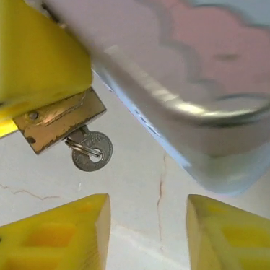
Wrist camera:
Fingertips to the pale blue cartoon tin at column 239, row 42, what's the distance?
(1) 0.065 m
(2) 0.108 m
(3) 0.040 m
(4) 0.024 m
1

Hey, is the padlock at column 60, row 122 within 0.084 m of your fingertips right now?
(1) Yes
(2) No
1

